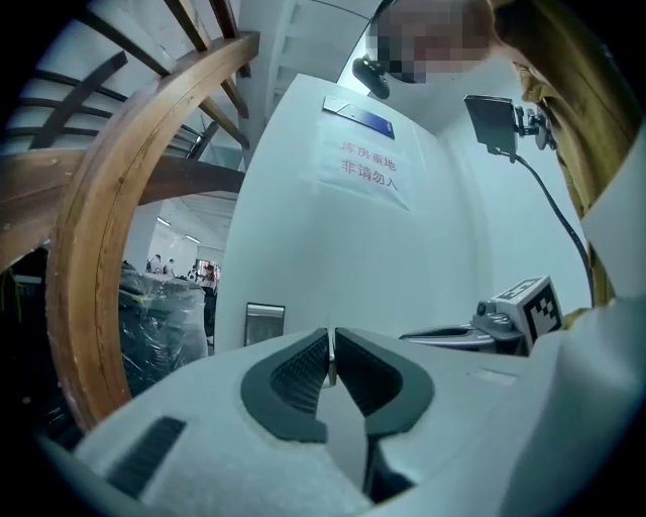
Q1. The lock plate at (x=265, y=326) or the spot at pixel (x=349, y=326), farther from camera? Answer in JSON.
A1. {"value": "spot at pixel (x=349, y=326)"}

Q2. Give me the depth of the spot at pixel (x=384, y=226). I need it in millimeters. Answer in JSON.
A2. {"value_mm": 368}

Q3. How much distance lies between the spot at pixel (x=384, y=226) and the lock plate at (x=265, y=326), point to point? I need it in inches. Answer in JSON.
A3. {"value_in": 13.7}

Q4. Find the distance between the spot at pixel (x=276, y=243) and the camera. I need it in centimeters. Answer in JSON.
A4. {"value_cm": 28.9}

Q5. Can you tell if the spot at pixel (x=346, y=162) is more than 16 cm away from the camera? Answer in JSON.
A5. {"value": true}

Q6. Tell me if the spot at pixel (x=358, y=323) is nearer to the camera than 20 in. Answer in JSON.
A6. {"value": true}

